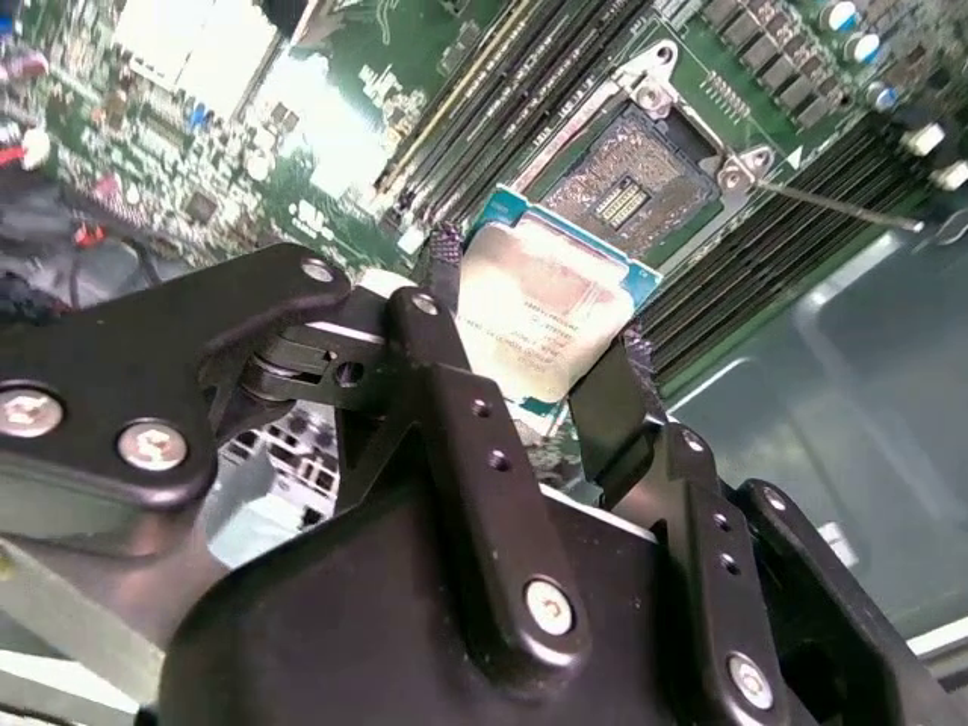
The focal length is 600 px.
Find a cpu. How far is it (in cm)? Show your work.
Location: (558, 289)
Endpoints: (460, 261), (604, 349)
Apparent size = sqrt((604 - 460)**2 + (349 - 261)**2) = 169 px
Physical size ~ 4.2 cm
Depth = focal length * physical size / apparent size = 600 * 4.2 / 169 = 14.9 cm
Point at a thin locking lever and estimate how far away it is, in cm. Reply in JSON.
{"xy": [832, 201], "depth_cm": 23.2}
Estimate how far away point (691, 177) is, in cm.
23.0
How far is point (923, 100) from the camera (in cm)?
21.2
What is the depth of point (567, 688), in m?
0.062
